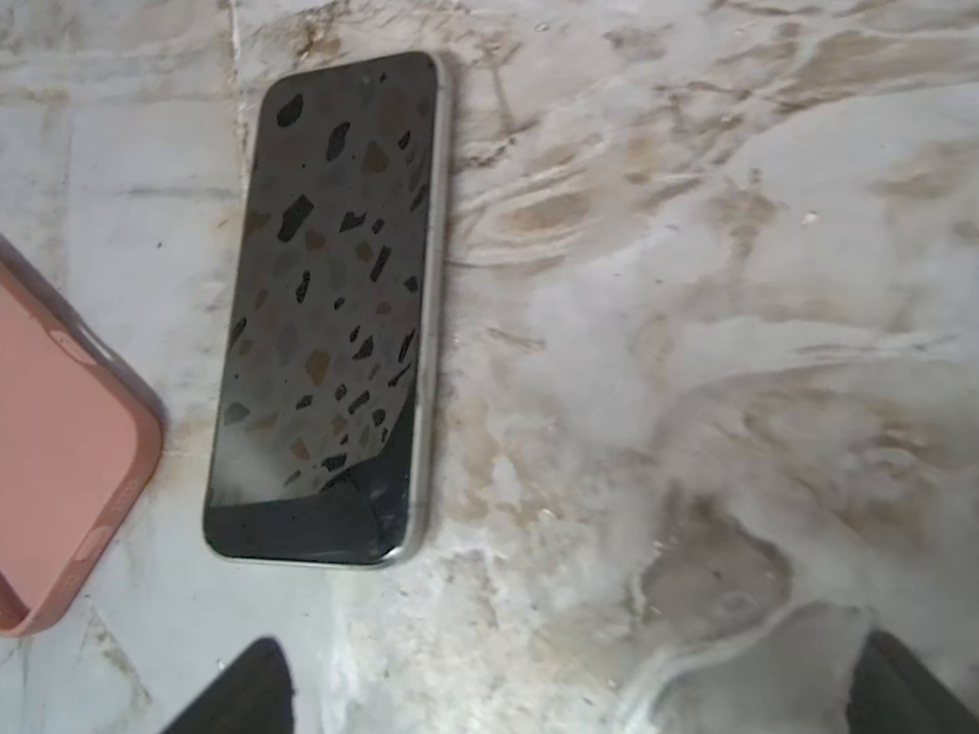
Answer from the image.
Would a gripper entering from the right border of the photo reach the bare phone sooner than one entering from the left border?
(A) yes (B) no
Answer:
B
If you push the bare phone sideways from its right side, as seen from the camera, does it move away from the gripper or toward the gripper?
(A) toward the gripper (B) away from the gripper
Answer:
B
